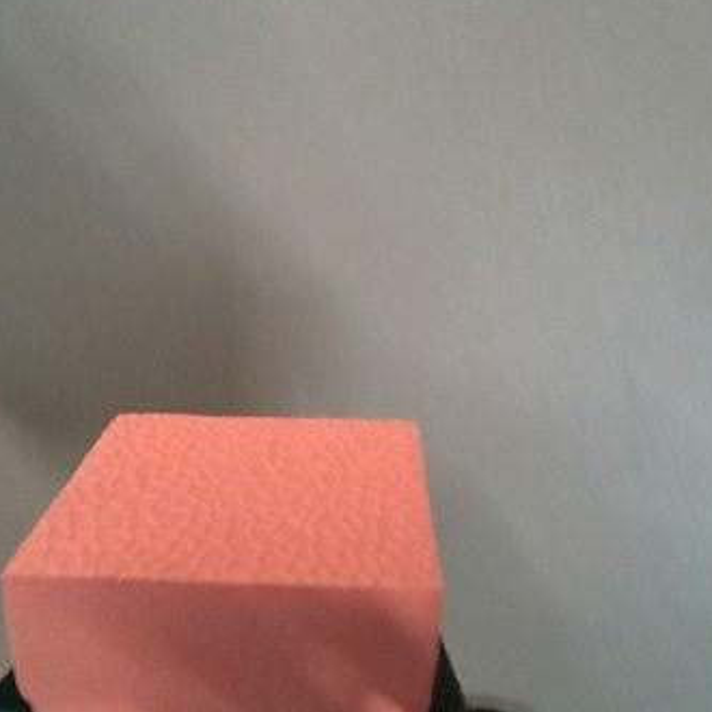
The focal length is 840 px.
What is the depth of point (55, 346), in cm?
23.4
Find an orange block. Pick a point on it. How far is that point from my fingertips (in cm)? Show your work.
Where the fingertips would meet: pixel (245, 675), depth ≈ 16.4 cm
Orange block: pixel (221, 598), depth ≈ 11.3 cm
Forward = object depth − fingertip depth = 11.3 − 16.4 = -5.1 cm
Right of the fingertips ≈ 0.0 cm
Down from the fingertips ≈ -3.0 cm
Distance = √(forward² + right² + down²) = √((-5.1)² + 0.0² + (-3.0)²) = 5.9 cm
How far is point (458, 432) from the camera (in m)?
0.233
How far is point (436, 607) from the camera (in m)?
0.111
